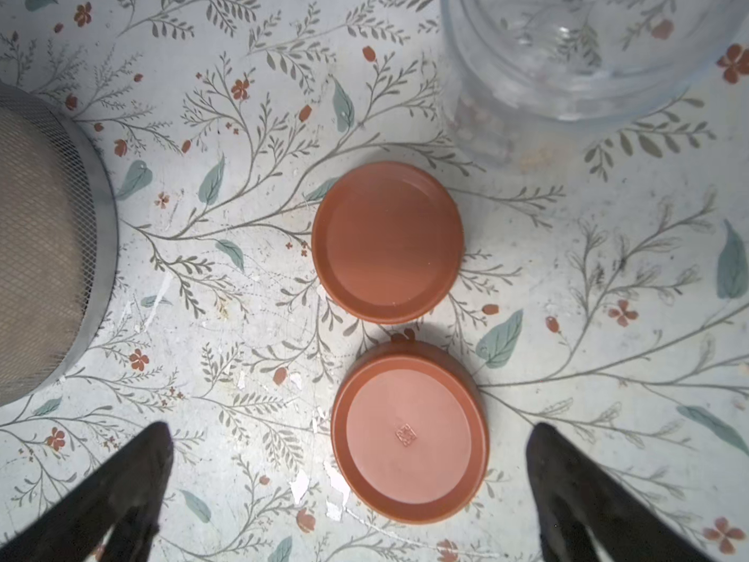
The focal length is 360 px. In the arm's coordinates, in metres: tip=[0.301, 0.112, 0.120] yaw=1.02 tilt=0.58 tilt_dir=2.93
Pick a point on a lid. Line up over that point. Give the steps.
Lid: pixel (388, 231)
Where the gripper would land: (394, 359)
Gap right in the image ≈ -0.003 m
Gap up in the image ≈ 0.063 m
Image right, in the arm's axes = (cos(yaw), sin(yaw)) = (cos(1.02), sin(1.02)) = (0.523, 0.852)
Image up, in the arm's axes = (-sin(yaw), cos(yaw)) = (-0.852, 0.523)
Move = gap right · image right + gap up · image up = -0.003 · (0.523, 0.852) + 0.063 · (-0.852, 0.523) = (-0.055, 0.030) m
Goal = tip + move = (0.301, 0.112) + (-0.055, 0.030) = (0.246, 0.142) m
Distance to move = √((-0.055)² + 0.030²) = 0.063 m
Lined up before the move (within 0.02 m)? 0.063 ≥ 0.02, so no
